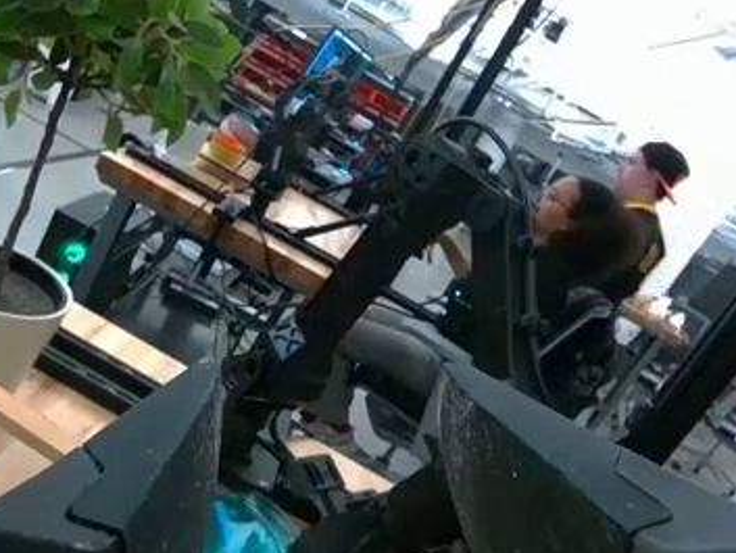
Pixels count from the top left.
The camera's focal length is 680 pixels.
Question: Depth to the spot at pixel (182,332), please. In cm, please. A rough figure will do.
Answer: Looks like 269 cm.

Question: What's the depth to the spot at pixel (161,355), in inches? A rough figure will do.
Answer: Estimated at 34 in.

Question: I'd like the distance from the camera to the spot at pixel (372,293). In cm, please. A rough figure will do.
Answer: Approximately 67 cm.

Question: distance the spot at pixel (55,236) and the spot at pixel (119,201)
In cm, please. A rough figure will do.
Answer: Best guess: 43 cm.

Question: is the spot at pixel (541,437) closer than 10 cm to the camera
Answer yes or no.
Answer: Yes.

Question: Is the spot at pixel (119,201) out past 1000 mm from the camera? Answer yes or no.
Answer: Yes.

